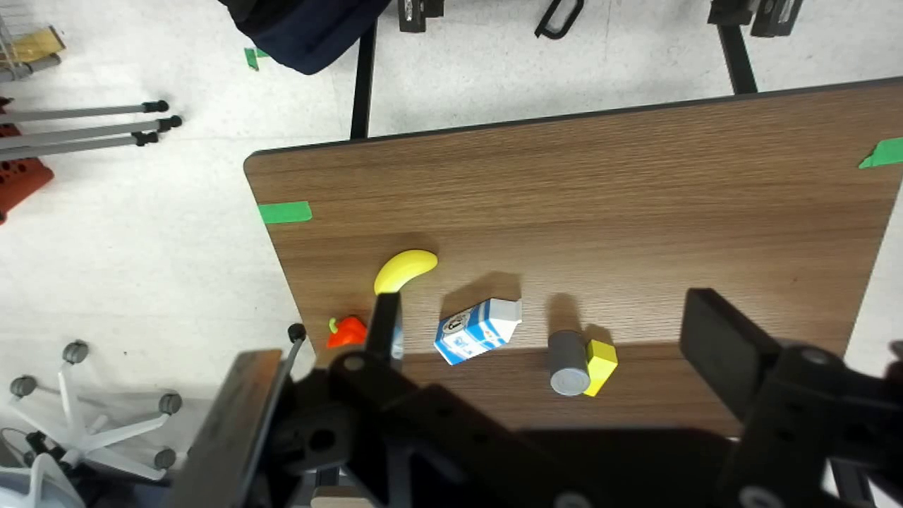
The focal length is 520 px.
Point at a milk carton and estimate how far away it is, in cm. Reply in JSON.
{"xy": [477, 330], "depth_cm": 57.6}
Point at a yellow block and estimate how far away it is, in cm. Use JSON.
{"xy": [600, 351], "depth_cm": 60.1}
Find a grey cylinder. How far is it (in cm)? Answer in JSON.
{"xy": [568, 376], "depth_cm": 56.6}
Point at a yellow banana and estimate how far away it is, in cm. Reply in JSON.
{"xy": [412, 262], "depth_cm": 56.5}
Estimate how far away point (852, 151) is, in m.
0.47
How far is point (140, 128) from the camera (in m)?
1.35
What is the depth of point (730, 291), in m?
0.56
